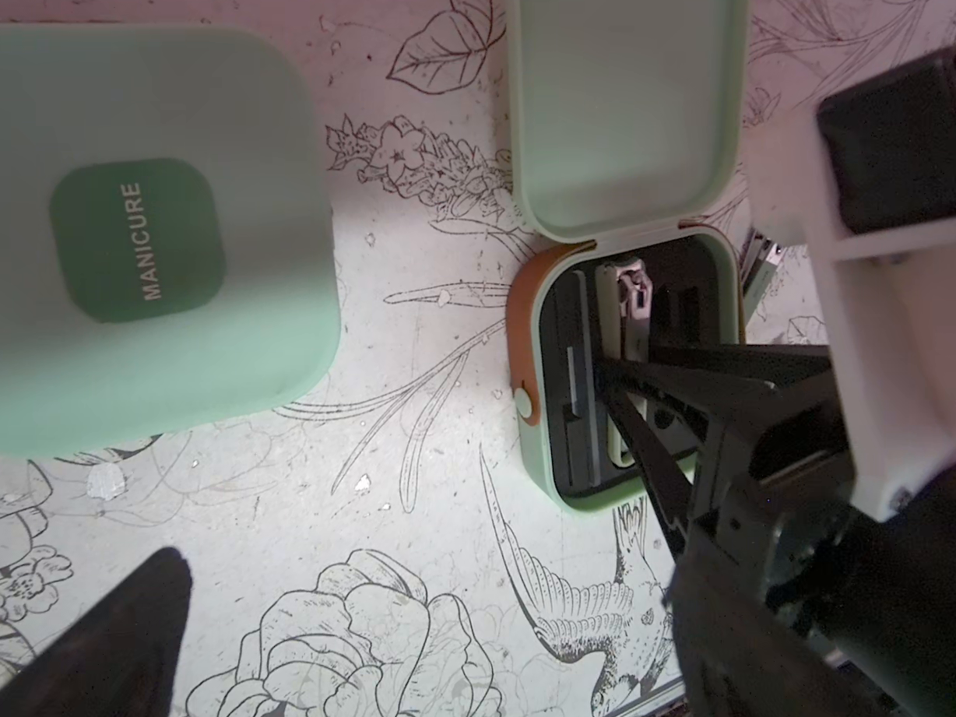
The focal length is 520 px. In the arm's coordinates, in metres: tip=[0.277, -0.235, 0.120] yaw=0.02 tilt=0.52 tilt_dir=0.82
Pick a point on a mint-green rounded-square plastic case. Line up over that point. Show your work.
Mint-green rounded-square plastic case: at (98, 163)
Going straight down, the gripper lands at: (326, 400)
Gap right in the image ≈ -0.063 m
Gap up in the image ≈ 0.076 m
Image right, in the arm's axes = (cos(yaw), sin(yaw)) = (cos(0.02), sin(0.02)) = (1.000, 0.020)
Image up, in the arm's axes = (-sin(yaw), cos(yaw)) = (-0.020, 1.000)
Move = gap right · image right + gap up · image up = -0.063 · (1.000, 0.020) + 0.076 · (-0.020, 1.000) = (-0.065, 0.075) m
New position = tip + move = (0.277, -0.235) + (-0.065, 0.075) = (0.212, -0.160) m
Length of the move = √((-0.065)² + 0.075²) = 0.099 m
Lined up to begin with (within 0.02 m)? 0.099 ≥ 0.02, so no
